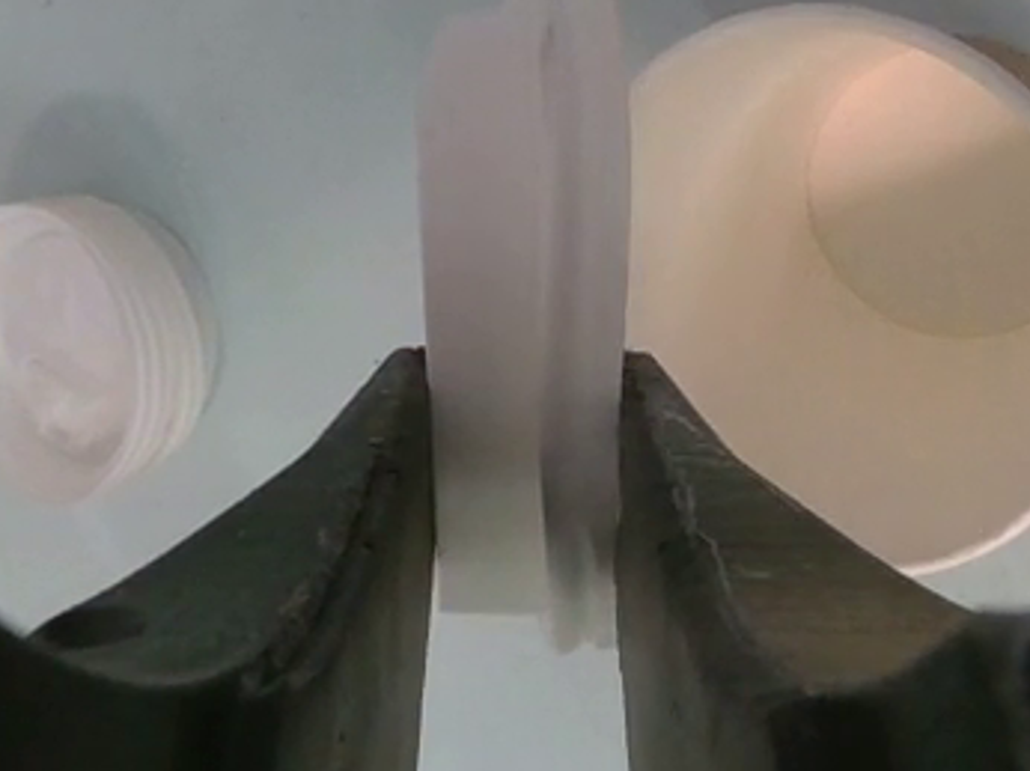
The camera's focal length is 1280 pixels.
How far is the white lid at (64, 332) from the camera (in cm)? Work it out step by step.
Physical size ≈ 8.6 cm
Edge pixels: (20, 207), (116, 479)
Size in pixels = sqrt((116 - 20)^2 + (479 - 207)^2) = 288 px
Distance from the camera = focal length * physical size / size in pixels = 1280 * 8.6 / 288 = 38.2 cm
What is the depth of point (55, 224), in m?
0.37
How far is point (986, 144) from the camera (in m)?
0.26
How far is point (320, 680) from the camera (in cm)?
6.6
